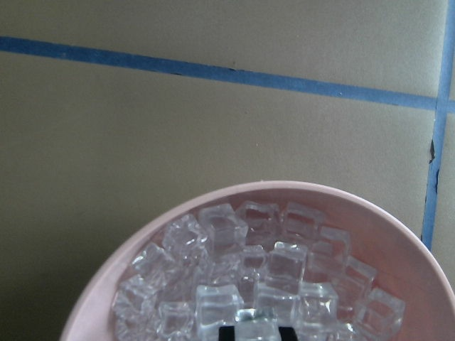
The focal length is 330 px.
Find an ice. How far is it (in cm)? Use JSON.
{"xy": [378, 319], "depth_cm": 20.2}
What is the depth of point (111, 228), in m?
0.237
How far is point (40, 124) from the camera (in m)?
0.227
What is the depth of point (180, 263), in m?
0.190
